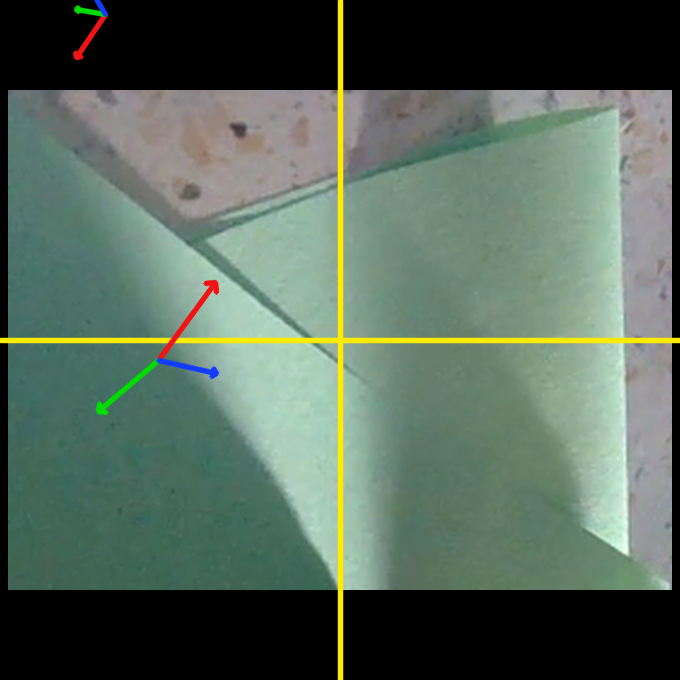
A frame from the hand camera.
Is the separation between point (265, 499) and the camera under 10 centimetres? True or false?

True

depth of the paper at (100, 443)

About 6.6 centimetres

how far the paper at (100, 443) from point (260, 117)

About 2.7 centimetres

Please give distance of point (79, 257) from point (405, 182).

About 3.1 centimetres

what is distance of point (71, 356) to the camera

About 6.3 centimetres

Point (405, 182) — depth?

About 8.1 centimetres

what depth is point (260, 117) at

About 7.3 centimetres

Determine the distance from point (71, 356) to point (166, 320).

About 0.7 centimetres

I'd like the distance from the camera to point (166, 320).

About 6.7 centimetres

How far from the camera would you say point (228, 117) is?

About 7.1 centimetres

